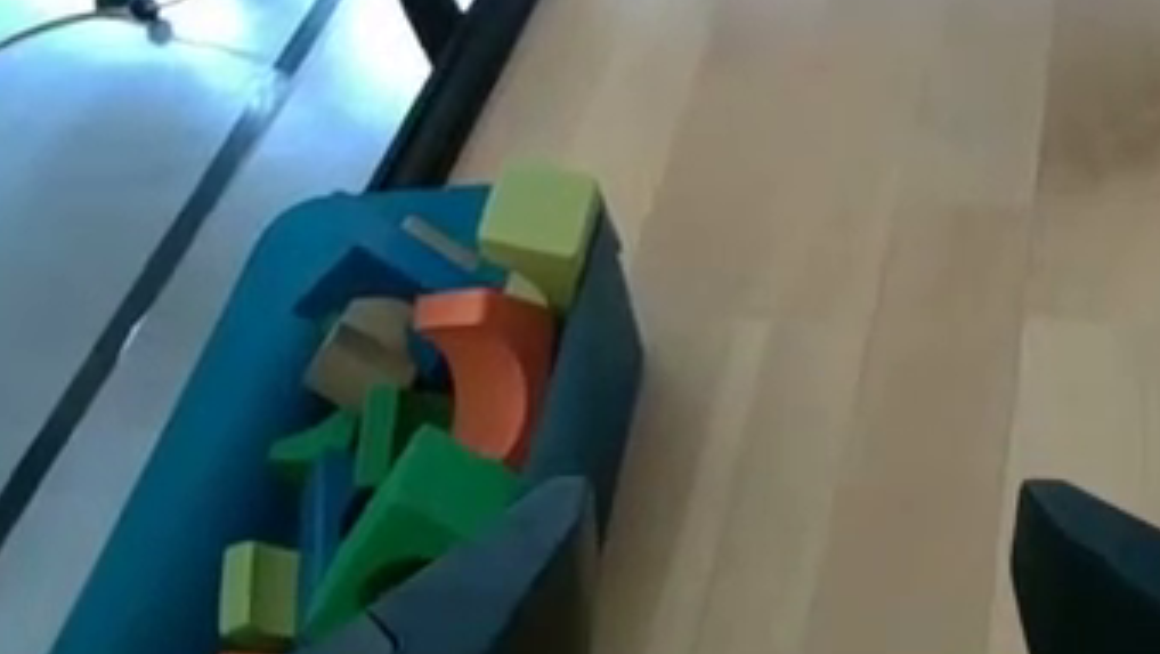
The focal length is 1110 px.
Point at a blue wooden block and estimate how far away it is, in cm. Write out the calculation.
Position in the image: (330, 491)
Endpoints: (298, 595), (340, 454)
Size in the image = sqrt((340 - 298)**2 + (595 - 454)**2) = 147 px
True size ~ 4.5 cm
Depth = focal length * true size / size in the image = 1110 * 4.5 / 147 = 34.0 cm
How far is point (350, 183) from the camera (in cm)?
201.9
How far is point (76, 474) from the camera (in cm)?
174.2
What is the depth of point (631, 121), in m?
0.46
